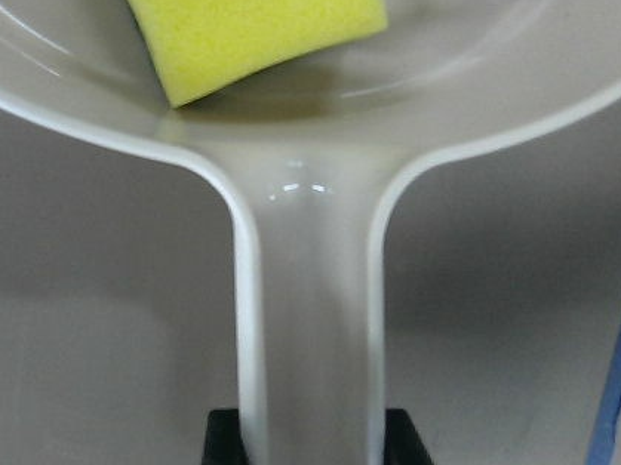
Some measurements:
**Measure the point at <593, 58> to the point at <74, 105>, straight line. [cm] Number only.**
12.0

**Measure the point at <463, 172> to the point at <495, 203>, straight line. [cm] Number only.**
1.5

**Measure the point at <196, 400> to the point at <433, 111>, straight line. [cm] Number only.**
11.5

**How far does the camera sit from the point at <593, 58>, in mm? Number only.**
168

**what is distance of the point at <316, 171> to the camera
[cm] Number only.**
15.2

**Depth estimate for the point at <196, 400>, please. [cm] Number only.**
21.9

